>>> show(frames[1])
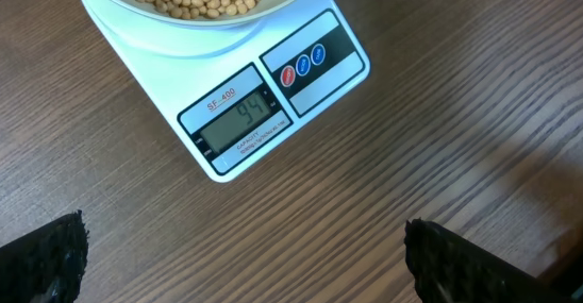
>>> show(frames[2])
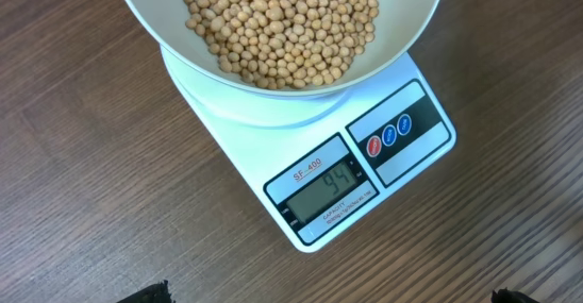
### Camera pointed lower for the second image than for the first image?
no

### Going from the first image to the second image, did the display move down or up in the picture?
down

